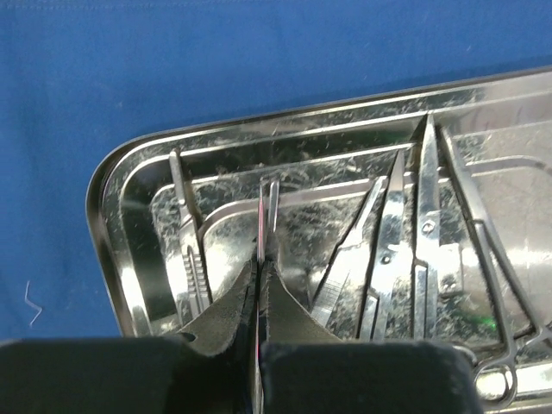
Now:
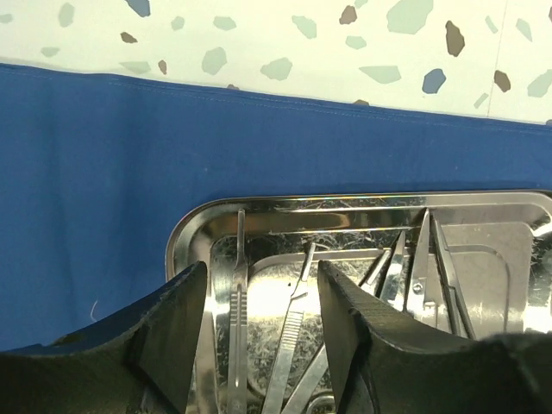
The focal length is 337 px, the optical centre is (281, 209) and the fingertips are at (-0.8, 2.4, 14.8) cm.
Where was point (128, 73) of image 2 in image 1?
out of view
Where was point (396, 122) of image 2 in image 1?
out of view
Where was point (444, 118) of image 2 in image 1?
out of view
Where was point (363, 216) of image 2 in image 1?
[338, 137]
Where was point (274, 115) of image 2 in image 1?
[194, 15]
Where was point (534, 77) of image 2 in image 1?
out of view
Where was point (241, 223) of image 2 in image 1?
[175, 167]
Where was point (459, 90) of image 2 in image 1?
out of view
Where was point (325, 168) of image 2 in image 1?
[275, 78]
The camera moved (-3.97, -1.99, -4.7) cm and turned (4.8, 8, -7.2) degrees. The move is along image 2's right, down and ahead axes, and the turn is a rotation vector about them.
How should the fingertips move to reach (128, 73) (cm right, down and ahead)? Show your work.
Same point in image 1: out of view, so can't triangulate
Depth by eye ≈ 17.2 cm
Right of the camera = (x - centre x) * depth / focal length = (128 - 281) * 17.2 / 337 = -7.8 cm
Down from the camera = (y - centre y) * depth / focal length = (73 - 209) * 17.2 / 337 = -6.9 cm
Offset = (right, down, depth) - fingertips = (-7.8, -6.9, 17.2) - (-0.8, 2.4, 14.8) = (-7.0, -9.3, 2.4) cm
Would closing now pinch that exact spot? no
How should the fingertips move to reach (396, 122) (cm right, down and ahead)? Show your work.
Same point in image 1: out of view, so can't triangulate
Depth by eye ≈ 18.8 cm
Right of the camera = (x - centre x) * depth / focal length = (396 - 281) * 18.8 / 337 = 6.4 cm
Down from the camera = (y - centre y) * depth / focal length = (122 - 209) * 18.8 / 337 = -4.9 cm
Offset = (right, down, depth) - fingertips = (6.4, -4.9, 18.8) - (-0.8, 2.4, 14.8) = (7.2, -7.3, 4.0) cm
Would closing now pinch that exact spot? no
